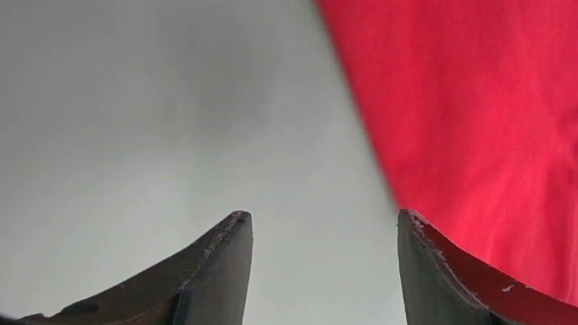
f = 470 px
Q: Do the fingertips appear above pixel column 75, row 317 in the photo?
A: Yes.
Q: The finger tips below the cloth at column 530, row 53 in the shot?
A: Yes.
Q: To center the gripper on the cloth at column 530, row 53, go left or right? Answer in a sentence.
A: Pretty sure it's right.
